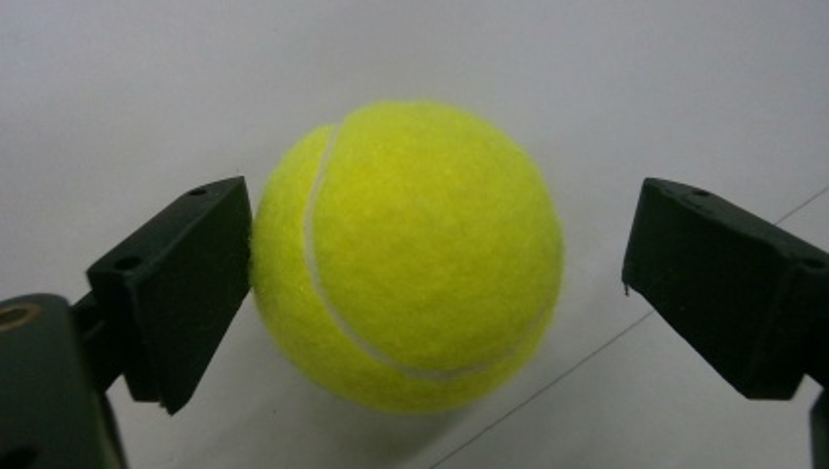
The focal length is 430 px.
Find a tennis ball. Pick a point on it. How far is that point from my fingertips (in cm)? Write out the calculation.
Where the fingertips would meet: at (432, 216), depth ≈ 10.8 cm
Tennis ball: at (407, 241), depth ≈ 6.4 cm
Ahead = object depth − fingertip depth = 6.4 − 10.8 = -4.4 cm
Right of the fingertips ≈ -0.6 cm
Down from the fingertips ≈ 0.6 cm
Total distance = √(ahead² + right² + down²) = √((-4.4)² + (-0.6)² + 0.6²) = 4.5 cm
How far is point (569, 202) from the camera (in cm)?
13.2
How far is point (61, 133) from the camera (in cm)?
12.9
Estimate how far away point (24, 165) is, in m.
0.126
